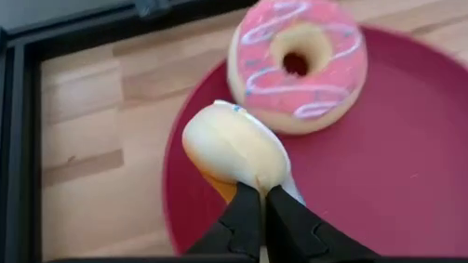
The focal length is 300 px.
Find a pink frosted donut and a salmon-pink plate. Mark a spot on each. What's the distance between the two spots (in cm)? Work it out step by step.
Pink frosted donut: pixel (297, 56), depth ≈ 17.9 cm
Salmon-pink plate: pixel (412, 172), depth ≈ 17.6 cm
Gap across the image ≈ 9.6 cm
Depth gap = 17.9 - 17.6 = 0.3 cm
Distance = √(gap across the image² + depth gap²) = √(9.6² + 0.3²) = 9.6 cm
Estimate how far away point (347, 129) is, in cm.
18.9
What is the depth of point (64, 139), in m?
0.206
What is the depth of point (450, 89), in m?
0.183
